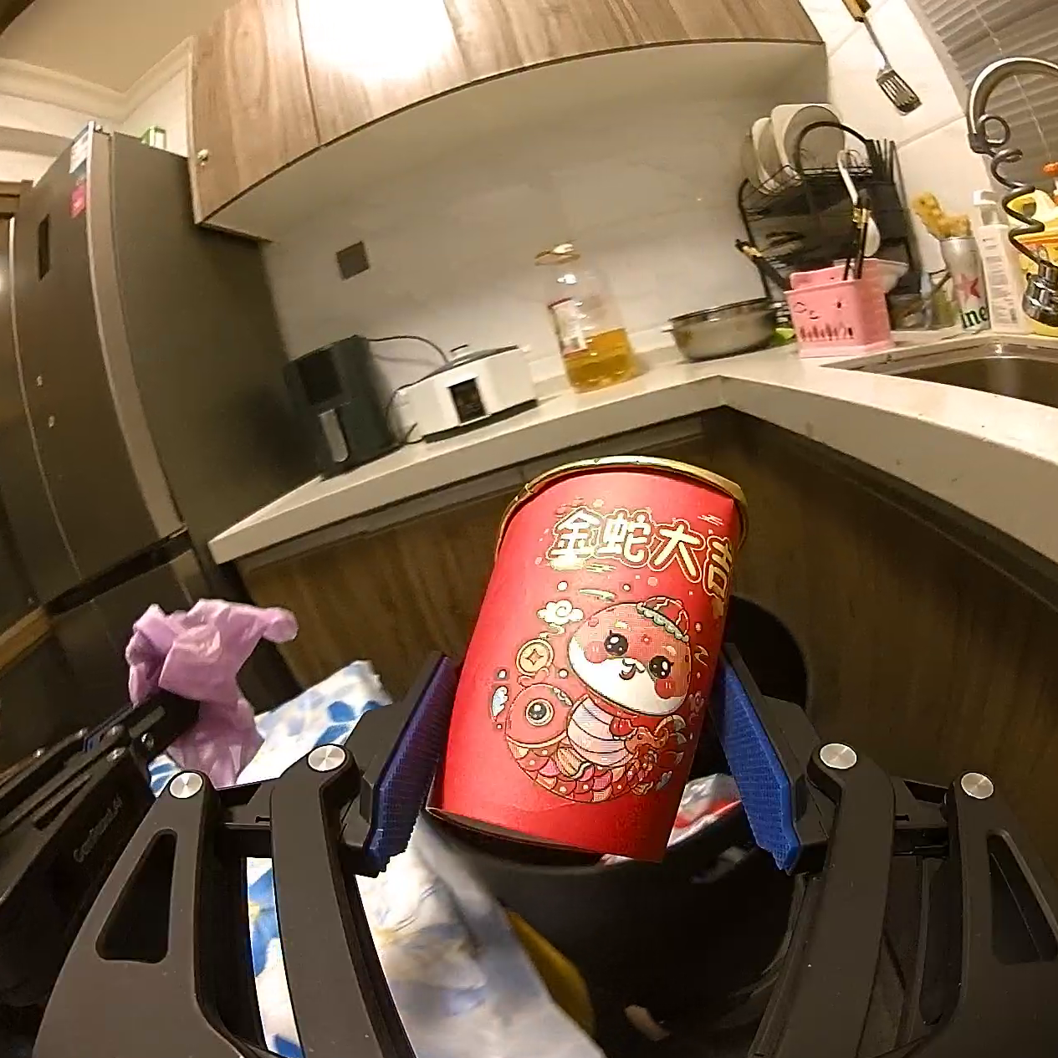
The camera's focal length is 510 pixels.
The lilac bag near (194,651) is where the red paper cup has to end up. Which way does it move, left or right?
left
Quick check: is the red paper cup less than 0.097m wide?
yes
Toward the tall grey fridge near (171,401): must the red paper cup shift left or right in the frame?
left
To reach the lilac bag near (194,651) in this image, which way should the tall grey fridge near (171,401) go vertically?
down
